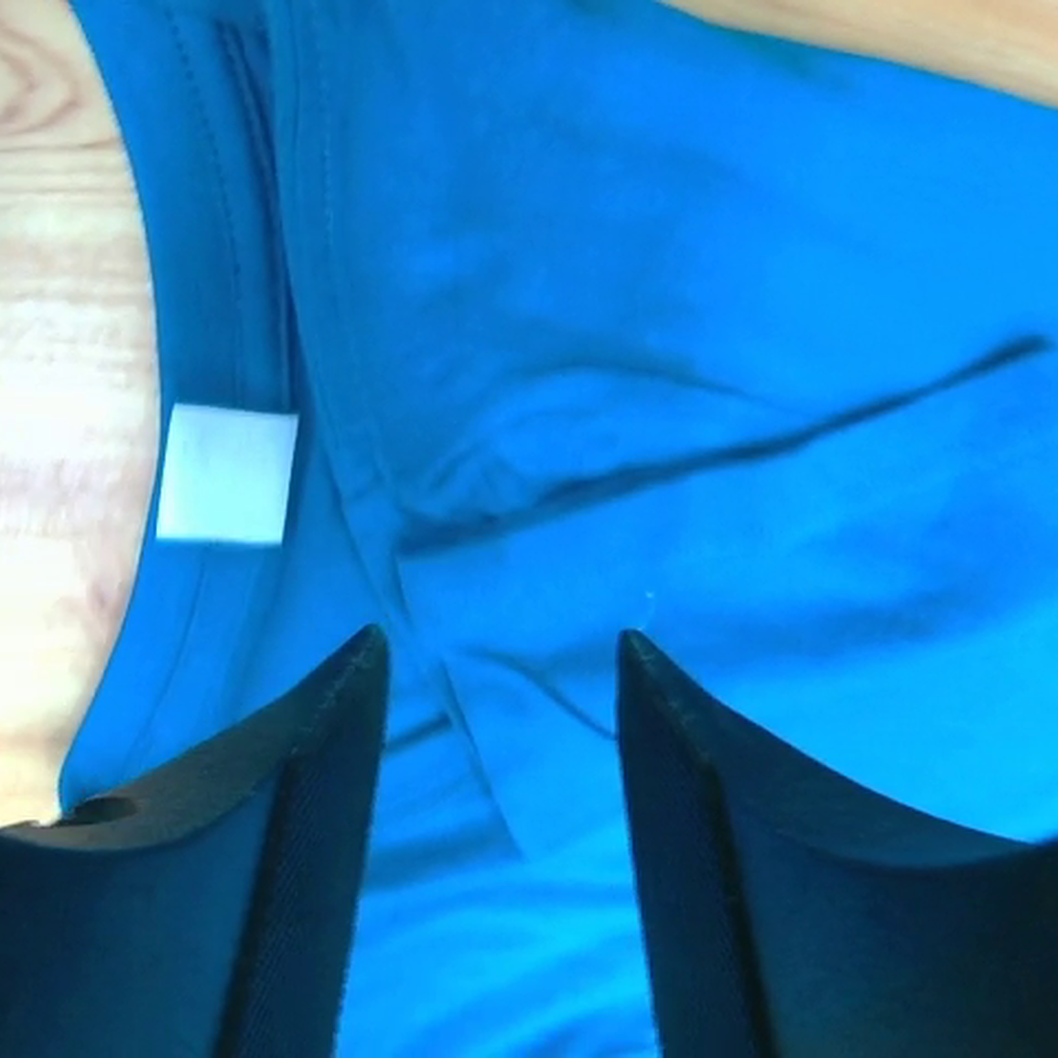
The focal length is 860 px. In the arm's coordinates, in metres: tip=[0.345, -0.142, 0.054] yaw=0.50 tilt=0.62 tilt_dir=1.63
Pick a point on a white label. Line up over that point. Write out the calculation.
White label: at (223, 490)
Where the gripper would land: (451, 583)
Gap right in the image ≈ -0.043 m
Gap up in the image ≈ 0.023 m
Image right, in the arm's axes = (cos(yaw), sin(yaw)) = (cos(0.50), sin(0.50)) = (0.878, 0.479)
Image up, in the arm's axes = (-sin(yaw), cos(yaw)) = (-0.479, 0.878)
Move = gap right × image right + gap up × image up = -0.043 × (0.878, 0.479) + 0.023 × (-0.479, 0.878) = (-0.049, 0.000) m
New position = tip + move = (0.345, -0.142) + (-0.049, 0.000) = (0.296, -0.142) m
Distance to move = √((-0.049)² + 0.000²) = 0.049 m
Lined up before moving (within 0.02 m)? 0.049 ≥ 0.02, so no
